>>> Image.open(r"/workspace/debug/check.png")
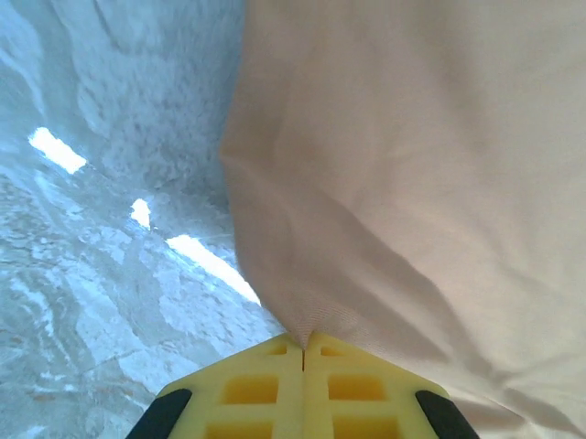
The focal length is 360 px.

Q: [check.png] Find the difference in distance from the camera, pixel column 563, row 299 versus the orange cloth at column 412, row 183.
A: 3.1 centimetres
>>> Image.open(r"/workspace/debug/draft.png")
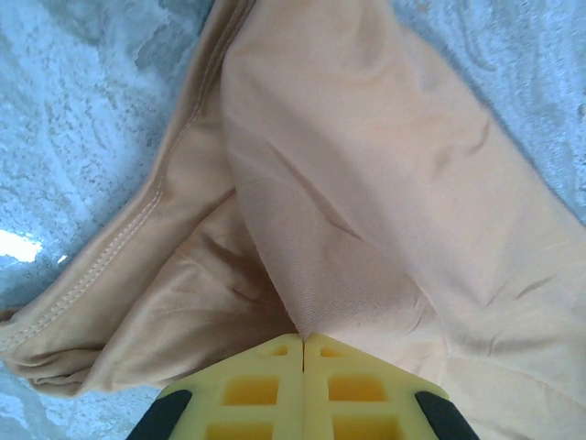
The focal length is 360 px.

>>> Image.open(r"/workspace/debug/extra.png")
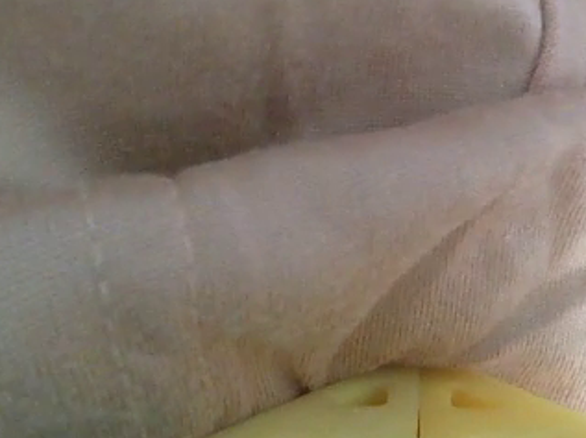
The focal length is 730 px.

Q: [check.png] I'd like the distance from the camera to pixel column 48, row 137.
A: 9.2 centimetres
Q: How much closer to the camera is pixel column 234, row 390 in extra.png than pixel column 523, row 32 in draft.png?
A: 9.7 centimetres
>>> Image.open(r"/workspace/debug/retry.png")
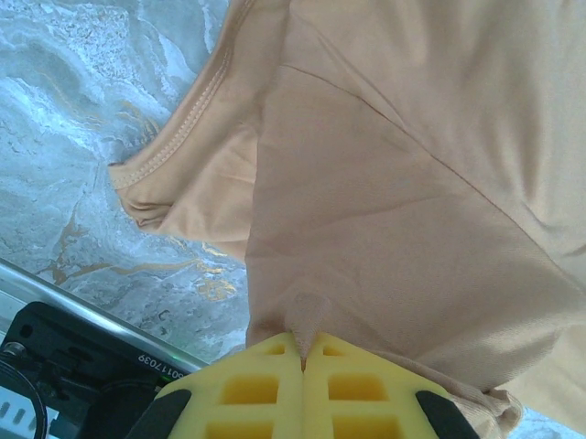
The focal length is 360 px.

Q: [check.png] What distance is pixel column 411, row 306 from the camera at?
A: 13.8 centimetres
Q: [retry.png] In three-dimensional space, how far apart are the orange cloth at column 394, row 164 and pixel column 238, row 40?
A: 9.9 centimetres
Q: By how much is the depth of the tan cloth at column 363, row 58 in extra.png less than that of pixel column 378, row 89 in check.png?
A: 2.1 centimetres
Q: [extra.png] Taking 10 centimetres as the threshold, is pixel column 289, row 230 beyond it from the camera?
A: No
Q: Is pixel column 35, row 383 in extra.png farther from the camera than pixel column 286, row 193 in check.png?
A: No
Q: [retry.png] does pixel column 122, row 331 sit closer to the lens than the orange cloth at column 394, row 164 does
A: No
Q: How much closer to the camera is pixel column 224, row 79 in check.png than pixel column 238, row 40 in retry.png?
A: 7.9 centimetres
